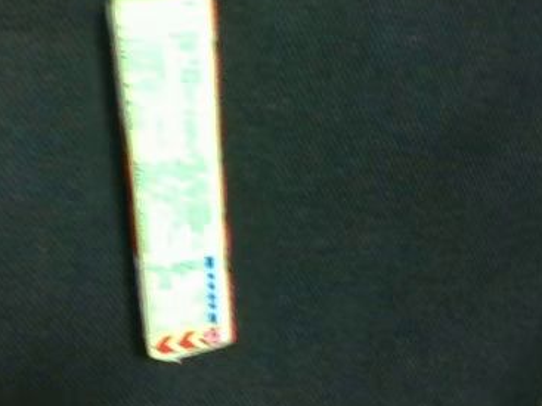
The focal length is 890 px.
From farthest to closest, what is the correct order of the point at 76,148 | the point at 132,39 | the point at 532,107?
1. the point at 532,107
2. the point at 76,148
3. the point at 132,39

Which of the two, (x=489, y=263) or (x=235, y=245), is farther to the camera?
(x=489, y=263)

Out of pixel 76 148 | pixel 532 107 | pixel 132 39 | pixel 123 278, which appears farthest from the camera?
pixel 532 107

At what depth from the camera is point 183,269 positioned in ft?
0.990

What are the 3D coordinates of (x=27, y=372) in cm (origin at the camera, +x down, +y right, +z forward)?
(6.0, -8.6, 31.9)

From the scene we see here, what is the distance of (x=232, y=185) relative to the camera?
314 millimetres

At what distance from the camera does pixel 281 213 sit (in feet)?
1.067

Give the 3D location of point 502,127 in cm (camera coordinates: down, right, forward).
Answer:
(-2.9, 8.9, 34.2)

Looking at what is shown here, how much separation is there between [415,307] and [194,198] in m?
0.120

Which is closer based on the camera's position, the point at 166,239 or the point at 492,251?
the point at 166,239

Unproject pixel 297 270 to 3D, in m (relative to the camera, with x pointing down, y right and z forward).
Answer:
(0.026, 0.010, 0.338)

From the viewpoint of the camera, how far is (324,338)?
35.5 centimetres

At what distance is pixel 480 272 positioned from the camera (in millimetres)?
368

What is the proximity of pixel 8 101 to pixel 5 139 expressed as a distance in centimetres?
1.3

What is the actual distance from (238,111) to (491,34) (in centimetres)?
9.8

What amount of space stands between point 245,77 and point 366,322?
118 mm

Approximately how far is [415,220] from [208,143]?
0.101 meters

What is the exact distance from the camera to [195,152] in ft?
0.935

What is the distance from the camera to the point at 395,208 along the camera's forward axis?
0.341m

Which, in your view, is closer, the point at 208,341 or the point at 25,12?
the point at 25,12

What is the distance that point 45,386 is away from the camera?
1.060ft

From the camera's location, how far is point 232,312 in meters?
0.336

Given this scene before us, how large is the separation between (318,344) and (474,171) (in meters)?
0.092
